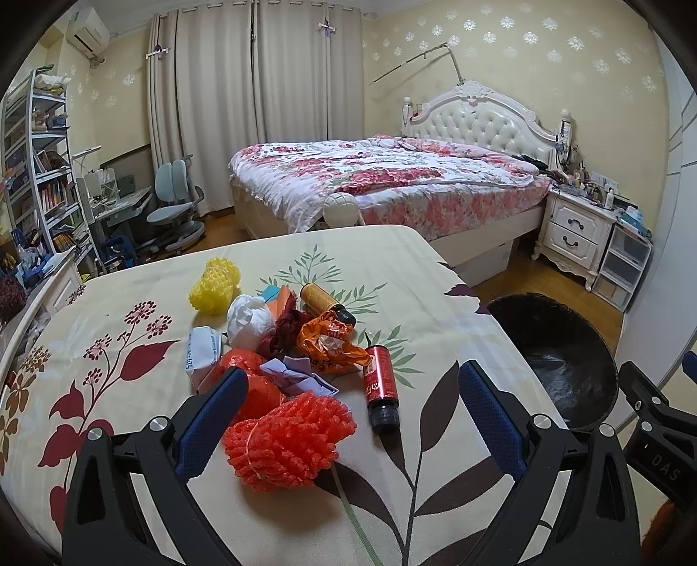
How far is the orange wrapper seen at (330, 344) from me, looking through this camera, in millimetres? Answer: 201
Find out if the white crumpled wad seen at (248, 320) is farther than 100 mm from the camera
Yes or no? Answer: Yes
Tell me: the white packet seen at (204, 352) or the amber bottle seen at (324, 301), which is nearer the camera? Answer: white packet
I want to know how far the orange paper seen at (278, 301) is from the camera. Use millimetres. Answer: 282
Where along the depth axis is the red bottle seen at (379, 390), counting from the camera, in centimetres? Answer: 18.2
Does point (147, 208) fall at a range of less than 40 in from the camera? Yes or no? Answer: No
